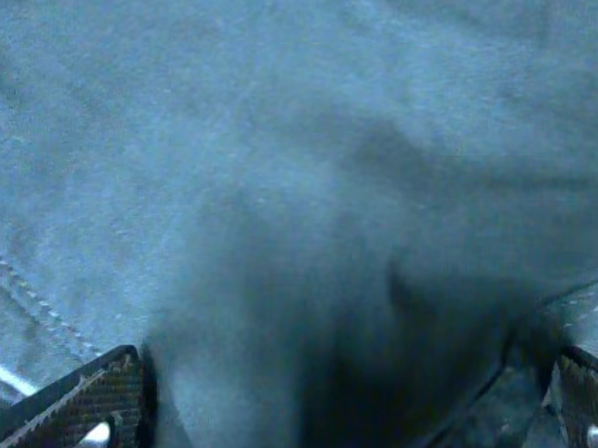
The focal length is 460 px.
* **fingertips → the cloth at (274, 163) (centimeters):** 4.7
